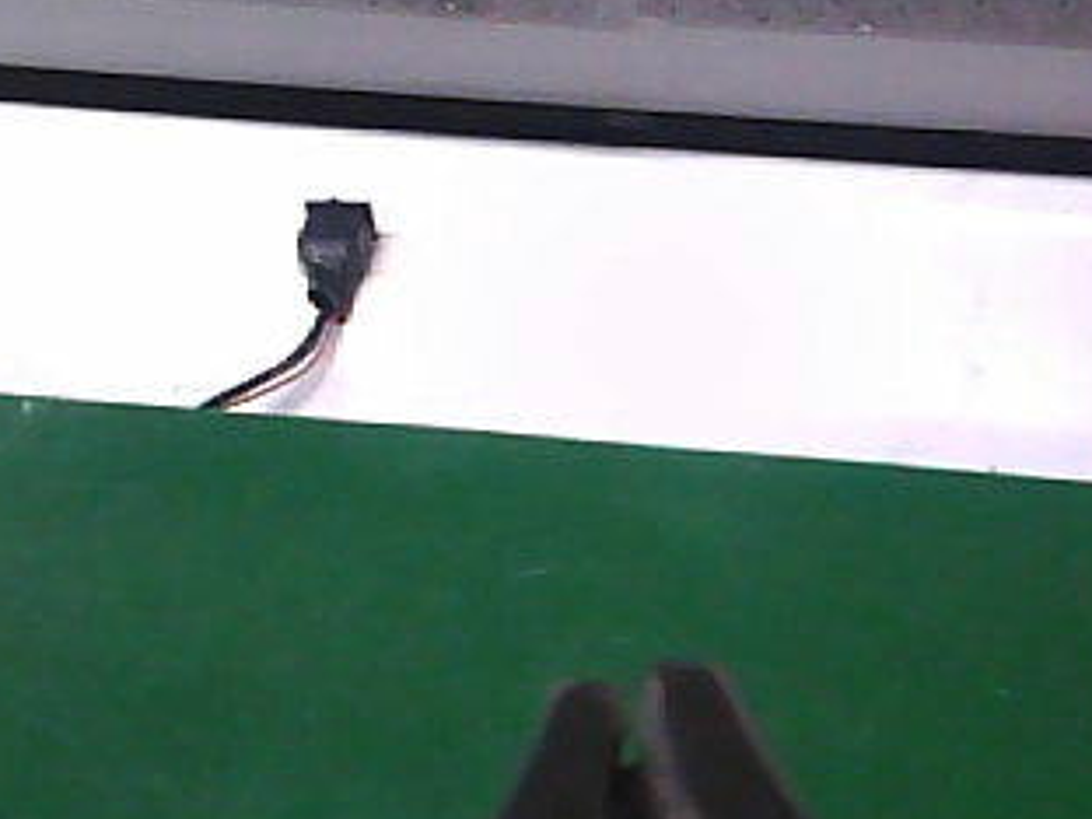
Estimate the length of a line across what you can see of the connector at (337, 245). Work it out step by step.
Physical span ≈ 3.7 cm
Edge pixels: (337, 201), (337, 320)
Span in the image = 320 − 201 = 119 px
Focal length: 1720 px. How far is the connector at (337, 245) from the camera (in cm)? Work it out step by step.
Distance = focal length × physical span ÷ span in the image = 1720 × 3.7 ÷ 119 = 53.5 cm
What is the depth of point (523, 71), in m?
0.55
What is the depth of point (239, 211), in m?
0.54
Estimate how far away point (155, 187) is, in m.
0.55
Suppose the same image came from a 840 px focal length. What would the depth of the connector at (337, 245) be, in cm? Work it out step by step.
Distance = focal length × physical span ÷ span in the image = 840 × 3.7 ÷ 119 = 26.1 cm
